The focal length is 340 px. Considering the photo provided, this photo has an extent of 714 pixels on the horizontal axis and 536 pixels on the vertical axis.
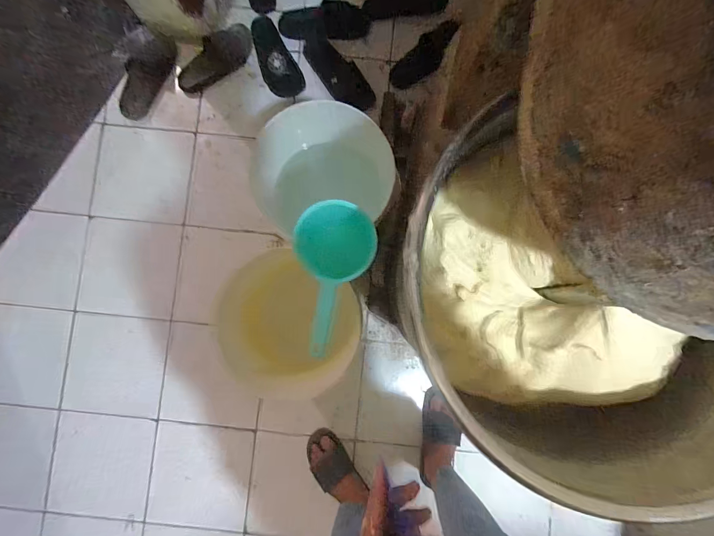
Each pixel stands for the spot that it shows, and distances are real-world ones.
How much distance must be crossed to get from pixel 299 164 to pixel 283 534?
1.101 m

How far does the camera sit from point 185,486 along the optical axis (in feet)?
3.717

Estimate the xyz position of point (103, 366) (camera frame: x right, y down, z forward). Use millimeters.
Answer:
(-812, 314, 1100)

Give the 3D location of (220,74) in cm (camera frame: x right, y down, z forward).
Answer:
(-41.1, -58.0, 103.3)

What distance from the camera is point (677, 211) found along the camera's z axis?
7.77 inches

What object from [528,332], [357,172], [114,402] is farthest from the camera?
[114,402]

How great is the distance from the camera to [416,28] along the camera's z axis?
3.396 feet

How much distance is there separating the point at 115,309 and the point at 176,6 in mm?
904

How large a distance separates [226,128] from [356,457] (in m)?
1.069

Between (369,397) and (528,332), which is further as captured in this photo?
(369,397)

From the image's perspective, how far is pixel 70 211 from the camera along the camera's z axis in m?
1.002

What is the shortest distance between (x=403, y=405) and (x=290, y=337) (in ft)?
1.321

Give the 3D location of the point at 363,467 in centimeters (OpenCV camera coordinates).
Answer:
(1.9, 59.8, 103.0)

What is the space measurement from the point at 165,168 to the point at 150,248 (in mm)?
279

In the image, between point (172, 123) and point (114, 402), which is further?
point (114, 402)

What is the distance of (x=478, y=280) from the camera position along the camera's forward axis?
549 mm

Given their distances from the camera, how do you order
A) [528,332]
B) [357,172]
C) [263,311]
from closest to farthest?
[528,332]
[357,172]
[263,311]

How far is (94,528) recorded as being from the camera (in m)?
1.197

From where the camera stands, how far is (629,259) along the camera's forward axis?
9.97 inches

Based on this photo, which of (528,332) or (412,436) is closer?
(528,332)

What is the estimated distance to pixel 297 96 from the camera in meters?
1.042

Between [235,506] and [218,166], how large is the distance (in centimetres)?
118.7

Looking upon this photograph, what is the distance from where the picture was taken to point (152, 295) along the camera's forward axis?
102.9cm
